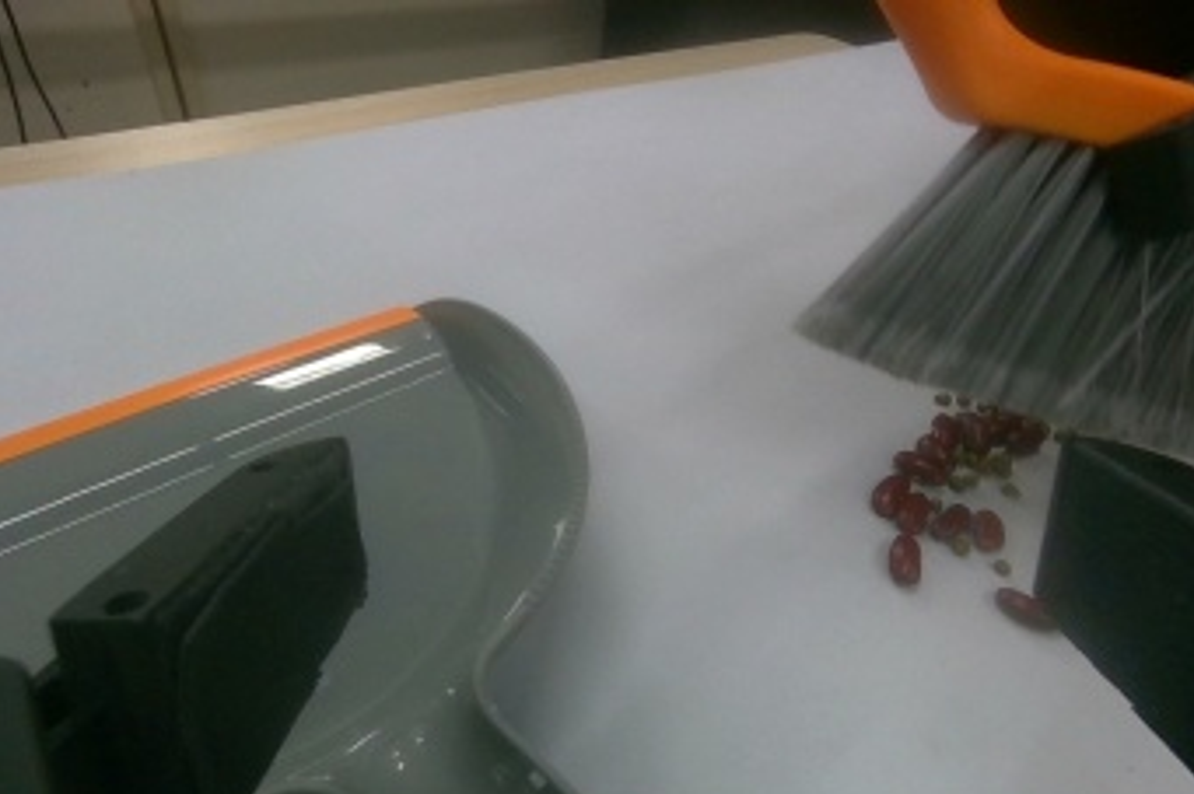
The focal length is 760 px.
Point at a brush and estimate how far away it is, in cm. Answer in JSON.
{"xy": [1132, 309], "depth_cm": 16.9}
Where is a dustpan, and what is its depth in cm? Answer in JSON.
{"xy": [425, 383], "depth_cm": 23.4}
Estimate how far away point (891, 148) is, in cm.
43.5
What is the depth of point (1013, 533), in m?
0.216
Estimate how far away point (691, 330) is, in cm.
27.6
